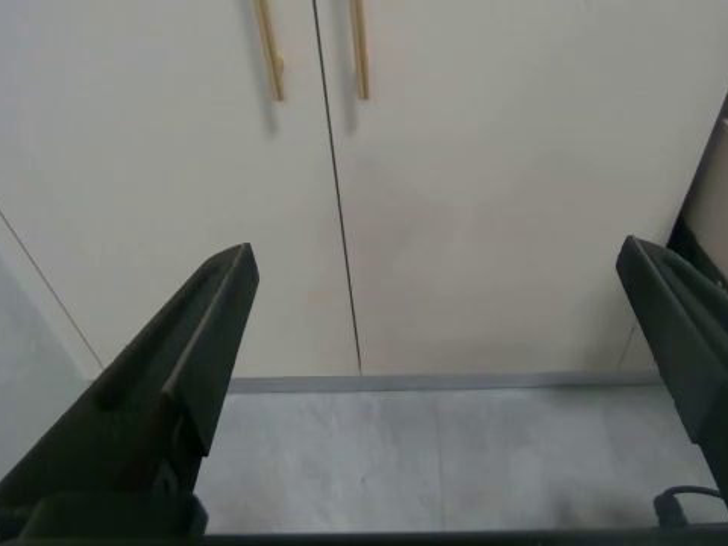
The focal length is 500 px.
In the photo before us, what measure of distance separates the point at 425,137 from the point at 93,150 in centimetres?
34.7

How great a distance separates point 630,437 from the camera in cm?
76.1

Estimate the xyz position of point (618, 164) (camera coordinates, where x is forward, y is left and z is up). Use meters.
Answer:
(0.519, -0.278, 0.119)

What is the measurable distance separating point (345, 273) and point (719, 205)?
1.424ft

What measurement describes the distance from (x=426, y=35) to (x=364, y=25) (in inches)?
2.23

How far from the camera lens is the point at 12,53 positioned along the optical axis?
1.576ft

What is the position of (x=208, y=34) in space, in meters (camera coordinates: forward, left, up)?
(0.457, 0.139, 0.215)

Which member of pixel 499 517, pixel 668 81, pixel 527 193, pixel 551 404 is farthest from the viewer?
pixel 551 404

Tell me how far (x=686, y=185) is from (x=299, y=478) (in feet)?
2.165

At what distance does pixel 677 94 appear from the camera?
0.467m

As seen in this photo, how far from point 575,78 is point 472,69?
4.00 inches

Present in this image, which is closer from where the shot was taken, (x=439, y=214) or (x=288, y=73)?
(x=288, y=73)

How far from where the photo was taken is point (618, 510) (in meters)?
0.679

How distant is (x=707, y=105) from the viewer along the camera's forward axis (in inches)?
18.60

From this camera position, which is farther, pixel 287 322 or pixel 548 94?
pixel 287 322

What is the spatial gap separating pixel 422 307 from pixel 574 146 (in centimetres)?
27.9

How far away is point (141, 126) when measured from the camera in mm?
518

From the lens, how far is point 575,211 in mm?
559

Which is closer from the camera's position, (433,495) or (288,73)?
(288,73)

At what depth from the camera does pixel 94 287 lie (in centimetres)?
66.3

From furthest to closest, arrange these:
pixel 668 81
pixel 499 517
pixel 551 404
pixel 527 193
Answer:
pixel 551 404
pixel 499 517
pixel 527 193
pixel 668 81

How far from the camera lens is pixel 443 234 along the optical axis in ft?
1.924

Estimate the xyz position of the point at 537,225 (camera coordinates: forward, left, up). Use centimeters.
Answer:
(57.3, -20.7, 5.7)
